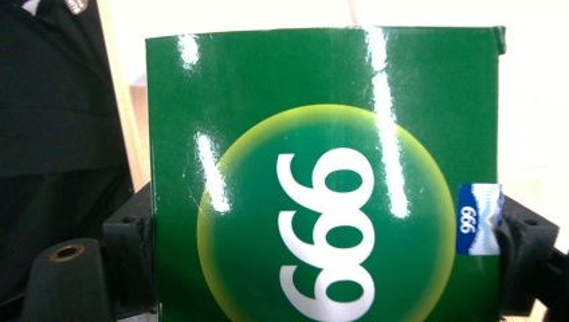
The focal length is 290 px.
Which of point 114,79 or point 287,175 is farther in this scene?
point 114,79

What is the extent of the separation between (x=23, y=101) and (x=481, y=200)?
1.071 ft

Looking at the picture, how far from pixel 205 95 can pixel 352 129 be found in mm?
33

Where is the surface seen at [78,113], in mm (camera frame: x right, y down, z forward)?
(-193, -46, 273)

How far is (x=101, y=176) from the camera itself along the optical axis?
11.47 inches

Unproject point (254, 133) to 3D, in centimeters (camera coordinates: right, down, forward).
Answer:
(-0.6, -0.6, 6.5)

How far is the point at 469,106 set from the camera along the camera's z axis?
6.3 centimetres

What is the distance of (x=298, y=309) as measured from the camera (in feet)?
0.22

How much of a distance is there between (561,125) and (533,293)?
1.250 feet

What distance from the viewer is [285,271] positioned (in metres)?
0.07

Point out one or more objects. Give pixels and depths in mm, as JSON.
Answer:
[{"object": "glossy green box", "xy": [322, 175], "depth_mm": 65}]

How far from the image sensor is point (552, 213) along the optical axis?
1.067 feet

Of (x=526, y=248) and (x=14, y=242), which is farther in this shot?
(x=14, y=242)

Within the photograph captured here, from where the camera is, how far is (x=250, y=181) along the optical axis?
0.215ft

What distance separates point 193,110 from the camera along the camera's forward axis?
0.214 ft

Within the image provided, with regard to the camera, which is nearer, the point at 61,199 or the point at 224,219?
the point at 224,219

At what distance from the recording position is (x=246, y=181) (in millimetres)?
66

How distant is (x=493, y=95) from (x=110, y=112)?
0.33m
